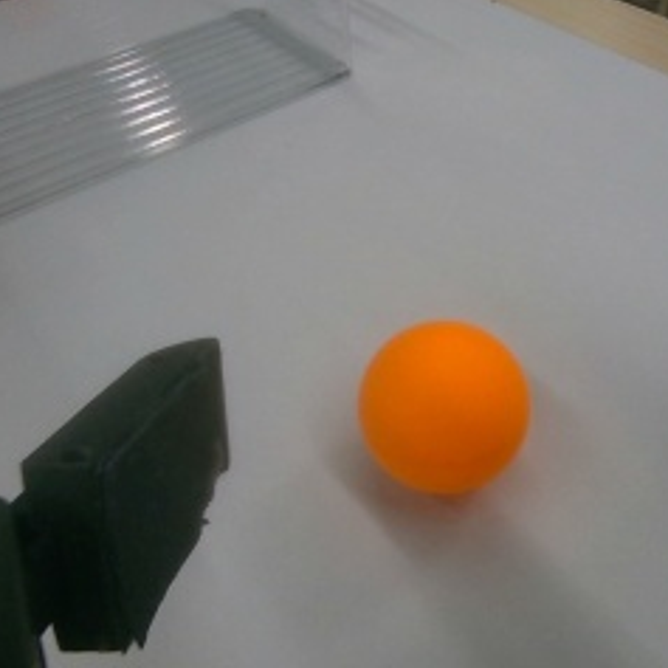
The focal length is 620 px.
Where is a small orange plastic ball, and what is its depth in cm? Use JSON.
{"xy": [443, 404], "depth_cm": 13.3}
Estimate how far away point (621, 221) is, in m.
0.22
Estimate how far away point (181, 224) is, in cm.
22.3
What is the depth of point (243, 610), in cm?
13.9
